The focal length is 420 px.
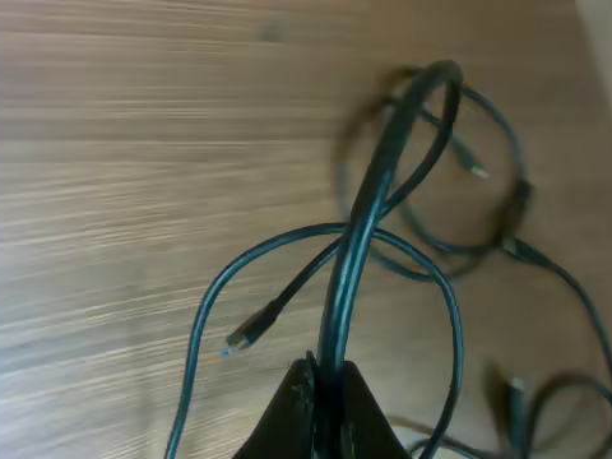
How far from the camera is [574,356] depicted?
346mm

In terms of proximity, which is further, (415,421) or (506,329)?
(506,329)

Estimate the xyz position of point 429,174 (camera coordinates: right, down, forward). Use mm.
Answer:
(100, -45, 332)

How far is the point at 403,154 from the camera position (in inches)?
12.91

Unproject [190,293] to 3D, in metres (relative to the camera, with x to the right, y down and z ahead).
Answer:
(-0.071, 0.040, 0.259)

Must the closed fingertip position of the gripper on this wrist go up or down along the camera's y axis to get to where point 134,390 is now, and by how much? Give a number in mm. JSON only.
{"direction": "down", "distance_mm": 58}

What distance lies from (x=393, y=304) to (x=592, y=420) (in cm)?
21.5

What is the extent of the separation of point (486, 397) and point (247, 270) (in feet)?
0.69

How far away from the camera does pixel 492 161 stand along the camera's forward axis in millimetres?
356

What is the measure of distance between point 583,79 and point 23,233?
1.664 ft

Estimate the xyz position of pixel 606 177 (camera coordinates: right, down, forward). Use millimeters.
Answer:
(303, -52, 399)

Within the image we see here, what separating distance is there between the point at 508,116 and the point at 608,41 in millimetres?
156

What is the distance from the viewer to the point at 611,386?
1.158 ft

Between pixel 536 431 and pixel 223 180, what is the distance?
311mm

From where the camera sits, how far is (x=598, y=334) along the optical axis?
0.36m

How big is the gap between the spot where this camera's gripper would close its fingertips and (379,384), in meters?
0.21

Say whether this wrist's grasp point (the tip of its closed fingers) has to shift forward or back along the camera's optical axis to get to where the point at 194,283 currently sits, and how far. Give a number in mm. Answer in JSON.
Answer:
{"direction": "forward", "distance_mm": 167}

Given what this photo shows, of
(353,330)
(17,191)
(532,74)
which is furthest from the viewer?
(532,74)

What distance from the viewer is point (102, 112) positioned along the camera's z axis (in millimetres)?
262

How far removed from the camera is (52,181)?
246 mm

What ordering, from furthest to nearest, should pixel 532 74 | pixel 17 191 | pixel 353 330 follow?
pixel 532 74
pixel 353 330
pixel 17 191

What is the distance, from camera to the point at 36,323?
9.13 inches

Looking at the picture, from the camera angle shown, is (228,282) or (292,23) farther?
(292,23)

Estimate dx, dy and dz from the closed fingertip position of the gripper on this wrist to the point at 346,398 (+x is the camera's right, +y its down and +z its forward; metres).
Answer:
(0.003, -0.005, -0.022)

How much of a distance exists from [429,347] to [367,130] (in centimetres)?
17.2

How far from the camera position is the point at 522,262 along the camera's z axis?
1.136 ft
